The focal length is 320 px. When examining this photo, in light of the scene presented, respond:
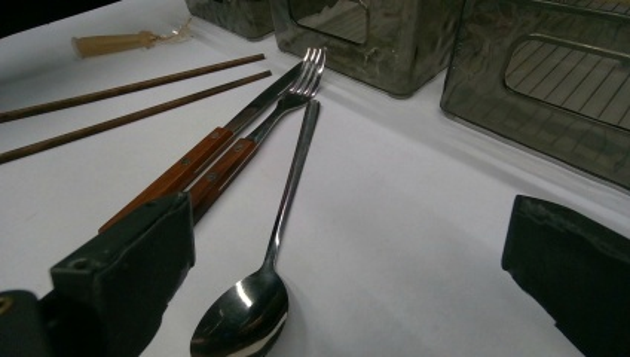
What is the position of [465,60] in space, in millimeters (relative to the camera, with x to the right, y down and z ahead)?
(87, -68, 185)

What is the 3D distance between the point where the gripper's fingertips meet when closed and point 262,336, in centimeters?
5.9

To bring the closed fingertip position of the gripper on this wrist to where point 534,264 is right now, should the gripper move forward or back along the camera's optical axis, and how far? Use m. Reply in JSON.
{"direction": "back", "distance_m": 0.036}

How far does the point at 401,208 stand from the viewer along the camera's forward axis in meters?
0.169

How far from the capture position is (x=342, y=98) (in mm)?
242

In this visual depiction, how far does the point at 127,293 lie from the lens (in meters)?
0.060

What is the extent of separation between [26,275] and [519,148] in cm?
28.0

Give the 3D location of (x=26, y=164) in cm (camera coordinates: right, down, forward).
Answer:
(-21.1, -1.0, 23.4)

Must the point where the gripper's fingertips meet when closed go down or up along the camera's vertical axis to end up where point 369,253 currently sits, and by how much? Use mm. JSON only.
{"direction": "down", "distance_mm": 29}

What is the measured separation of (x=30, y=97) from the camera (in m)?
0.305

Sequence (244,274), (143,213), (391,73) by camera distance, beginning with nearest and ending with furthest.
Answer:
(143,213) < (244,274) < (391,73)

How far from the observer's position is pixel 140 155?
22.5cm

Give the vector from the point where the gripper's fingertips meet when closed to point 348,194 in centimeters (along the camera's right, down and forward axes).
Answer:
(1.0, 0.2, 6.8)

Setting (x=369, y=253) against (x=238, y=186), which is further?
(x=238, y=186)

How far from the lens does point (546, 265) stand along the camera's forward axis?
73 millimetres

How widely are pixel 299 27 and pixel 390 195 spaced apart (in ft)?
0.559

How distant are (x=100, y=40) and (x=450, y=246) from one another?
39.6cm

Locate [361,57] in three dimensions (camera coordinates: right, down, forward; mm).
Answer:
(35, -89, 236)

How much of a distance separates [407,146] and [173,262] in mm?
159

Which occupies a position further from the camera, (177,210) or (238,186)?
(238,186)

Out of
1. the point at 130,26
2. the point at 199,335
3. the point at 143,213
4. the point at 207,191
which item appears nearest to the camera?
the point at 143,213

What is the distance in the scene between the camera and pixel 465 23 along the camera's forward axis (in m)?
0.174

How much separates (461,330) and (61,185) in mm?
249

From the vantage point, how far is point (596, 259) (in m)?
0.061

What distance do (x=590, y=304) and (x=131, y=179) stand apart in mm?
229

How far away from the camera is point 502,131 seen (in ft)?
0.633

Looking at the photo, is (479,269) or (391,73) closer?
(479,269)
